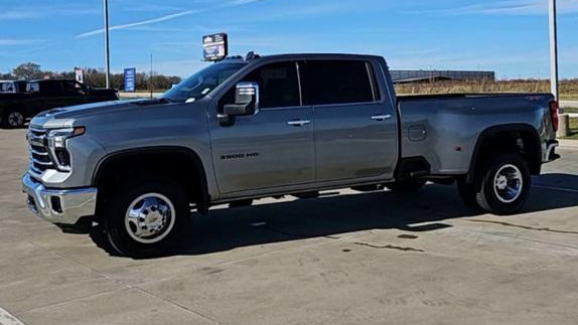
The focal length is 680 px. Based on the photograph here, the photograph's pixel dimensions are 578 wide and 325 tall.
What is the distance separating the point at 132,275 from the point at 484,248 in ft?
11.2

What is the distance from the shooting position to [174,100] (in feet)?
23.4

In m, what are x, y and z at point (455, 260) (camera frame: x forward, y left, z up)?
(6.29, -1.55, -0.91)

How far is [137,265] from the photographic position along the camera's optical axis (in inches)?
252

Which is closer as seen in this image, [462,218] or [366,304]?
[366,304]

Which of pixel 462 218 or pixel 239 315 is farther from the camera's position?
pixel 462 218

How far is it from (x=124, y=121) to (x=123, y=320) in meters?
2.17

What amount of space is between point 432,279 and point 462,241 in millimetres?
1458

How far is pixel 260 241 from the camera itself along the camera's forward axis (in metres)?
7.26

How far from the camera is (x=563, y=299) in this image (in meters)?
5.10

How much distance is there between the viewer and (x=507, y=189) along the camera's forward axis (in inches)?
332

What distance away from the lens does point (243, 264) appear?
6343mm

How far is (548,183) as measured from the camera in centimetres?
1086

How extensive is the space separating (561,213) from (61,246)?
234 inches

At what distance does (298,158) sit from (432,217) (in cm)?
217

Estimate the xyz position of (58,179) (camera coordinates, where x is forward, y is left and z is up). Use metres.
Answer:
(6.32, 2.15, -0.16)

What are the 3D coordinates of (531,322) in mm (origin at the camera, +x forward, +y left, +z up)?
(4626, -1655, -1094)

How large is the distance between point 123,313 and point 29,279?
1.50 metres

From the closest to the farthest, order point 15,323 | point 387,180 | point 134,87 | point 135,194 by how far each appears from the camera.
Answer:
point 15,323, point 135,194, point 387,180, point 134,87

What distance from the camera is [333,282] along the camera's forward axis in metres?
5.67

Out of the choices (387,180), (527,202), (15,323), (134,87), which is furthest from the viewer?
(134,87)

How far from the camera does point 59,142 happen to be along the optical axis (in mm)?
6268
